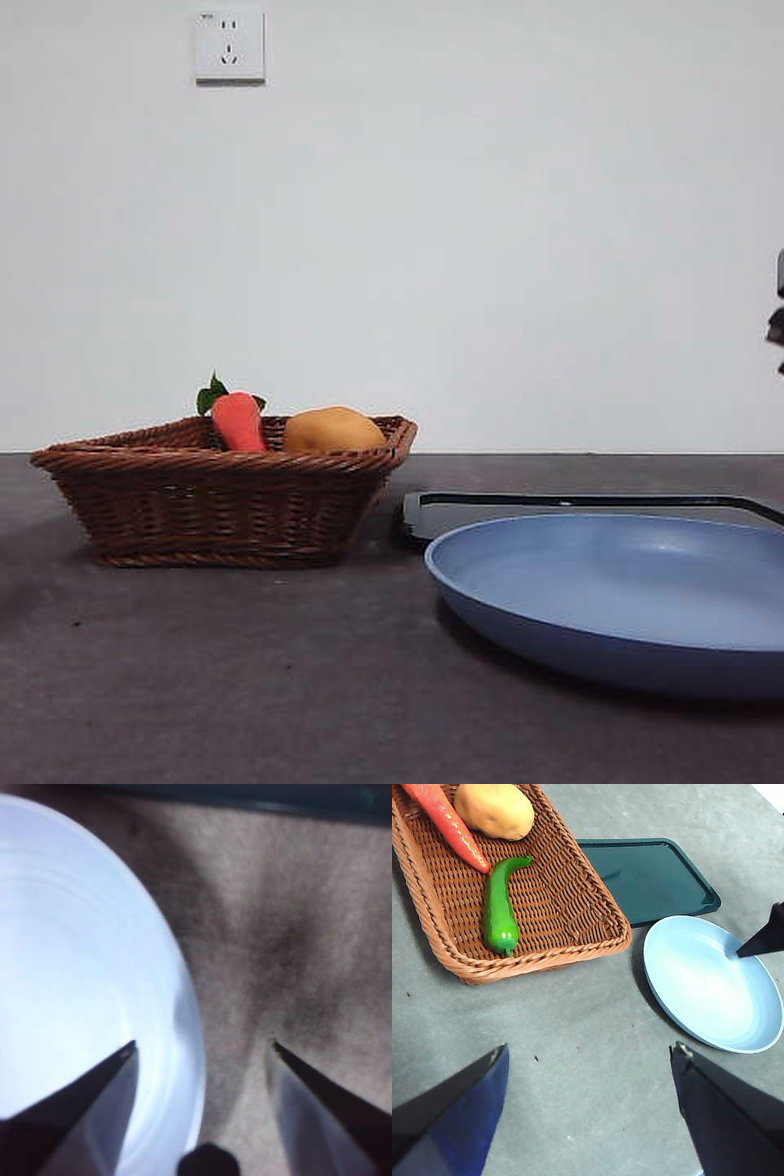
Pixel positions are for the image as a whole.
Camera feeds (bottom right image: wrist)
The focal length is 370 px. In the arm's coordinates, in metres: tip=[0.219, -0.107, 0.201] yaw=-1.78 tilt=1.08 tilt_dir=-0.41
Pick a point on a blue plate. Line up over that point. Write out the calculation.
Blue plate: pixel (715, 988)
Spot straight below the gripper: (503, 1174)
Error right in the image: about 0.236 m
Error up in the image: about 0.230 m
Image right, in the arm's axes = (cos(yaw), sin(yaw)) = (cos(-1.78), sin(-1.78)) = (-0.208, -0.978)
Image up, in the arm's axes = (-sin(yaw), cos(yaw)) = (0.978, -0.208)
Move = error right * image right + error up * image up = 0.236 * (-0.208, -0.978) + 0.230 * (0.978, -0.208) = (0.176, -0.279) m
Goal = tip + move = (0.219, -0.107) + (0.176, -0.279) = (0.395, -0.386) m
Length of the move = sqrt(0.176^2 + (-0.279)^2) = 0.330 m
Lined up before moving (within 0.02 m)? 0.330 >= 0.02, so no
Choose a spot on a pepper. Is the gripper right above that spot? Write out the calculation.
Pepper: pixel (500, 907)
Spot straight below the gripper: (503, 1174)
Error right in the image: about -0.043 m
Error up in the image: about 0.224 m
Image right, in the arm's axes = (cos(yaw), sin(yaw)) = (cos(-1.78), sin(-1.78)) = (-0.208, -0.978)
Image up, in the arm's axes = (-sin(yaw), cos(yaw)) = (0.978, -0.208)
Move = error right * image right + error up * image up = -0.043 * (-0.208, -0.978) + 0.224 * (0.978, -0.208) = (0.228, -0.005) m
Goal = tip + move = (0.219, -0.107) + (0.228, -0.005) = (0.447, -0.112) m
Length of the move = sqrt(0.228^2 + (-0.005)^2) = 0.228 m
Lined up (within 0.02 m)? 0.228 >= 0.02, so no
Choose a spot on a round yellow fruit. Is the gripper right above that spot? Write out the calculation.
Round yellow fruit: pixel (495, 809)
Spot straight below the gripper: (503, 1174)
Error right in the image: about -0.073 m
Error up in the image: about 0.353 m
Image right, in the arm's axes = (cos(yaw), sin(yaw)) = (cos(-1.78), sin(-1.78)) = (-0.208, -0.978)
Image up, in the arm's axes = (-sin(yaw), cos(yaw)) = (0.978, -0.208)
Move = error right * image right + error up * image up = -0.073 * (-0.208, -0.978) + 0.353 * (0.978, -0.208) = (0.360, -0.002) m
Goal = tip + move = (0.219, -0.107) + (0.360, -0.002) = (0.579, -0.109) m
Length of the move = sqrt(0.360^2 + (-0.002)^2) = 0.360 m
Lined up (within 0.02 m)? 0.360 >= 0.02, so no
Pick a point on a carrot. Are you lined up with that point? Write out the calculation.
Carrot: pixel (447, 821)
Spot straight below the gripper: (503, 1174)
Error right in the image: about -0.115 m
Error up in the image: about 0.314 m
Image right, in the arm's axes = (cos(yaw), sin(yaw)) = (cos(-1.78), sin(-1.78)) = (-0.208, -0.978)
Image up, in the arm's axes = (-sin(yaw), cos(yaw)) = (0.978, -0.208)
Move = error right * image right + error up * image up = -0.115 * (-0.208, -0.978) + 0.314 * (0.978, -0.208) = (0.331, 0.047) m
Goal = tip + move = (0.219, -0.107) + (0.331, 0.047) = (0.550, -0.060) m
Length of the move = sqrt(0.331^2 + 0.047^2) = 0.334 m
Lined up (within 0.02 m)? 0.334 >= 0.02, so no
